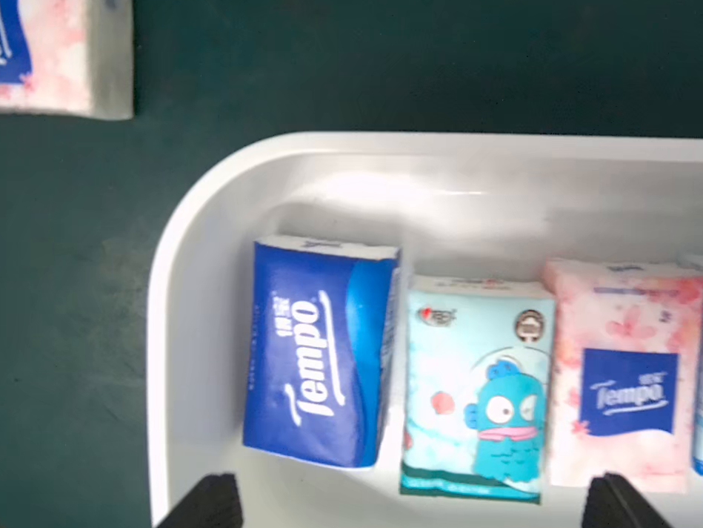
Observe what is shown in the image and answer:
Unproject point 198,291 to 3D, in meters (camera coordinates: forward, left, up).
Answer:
(0.169, 0.049, -0.008)

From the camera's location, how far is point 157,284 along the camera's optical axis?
15.5 centimetres

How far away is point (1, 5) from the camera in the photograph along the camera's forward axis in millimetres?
181

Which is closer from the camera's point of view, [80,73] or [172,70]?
[80,73]

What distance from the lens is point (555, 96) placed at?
194mm

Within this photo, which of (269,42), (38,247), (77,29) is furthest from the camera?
(38,247)

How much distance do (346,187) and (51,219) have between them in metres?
0.131

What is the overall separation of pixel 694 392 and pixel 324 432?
136 mm

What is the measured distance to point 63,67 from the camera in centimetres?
18.3

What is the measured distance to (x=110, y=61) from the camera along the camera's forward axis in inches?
7.64

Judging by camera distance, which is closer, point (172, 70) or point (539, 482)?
point (539, 482)

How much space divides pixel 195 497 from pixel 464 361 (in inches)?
4.48

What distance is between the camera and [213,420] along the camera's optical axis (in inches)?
7.36

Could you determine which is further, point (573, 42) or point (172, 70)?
point (172, 70)

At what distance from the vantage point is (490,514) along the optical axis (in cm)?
22.0

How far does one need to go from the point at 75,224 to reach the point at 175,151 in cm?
5.4

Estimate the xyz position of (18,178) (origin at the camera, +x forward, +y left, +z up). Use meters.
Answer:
(0.227, 0.144, 0.036)

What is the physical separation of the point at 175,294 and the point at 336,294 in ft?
0.176

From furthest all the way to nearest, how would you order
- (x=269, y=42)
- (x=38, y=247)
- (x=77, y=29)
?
(x=38, y=247) > (x=269, y=42) > (x=77, y=29)

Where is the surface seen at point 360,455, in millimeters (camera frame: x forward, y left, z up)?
(190, -4, -65)

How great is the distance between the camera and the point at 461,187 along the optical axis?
0.654 feet

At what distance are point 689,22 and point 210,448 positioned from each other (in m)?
0.238

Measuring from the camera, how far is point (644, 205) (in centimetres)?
19.1
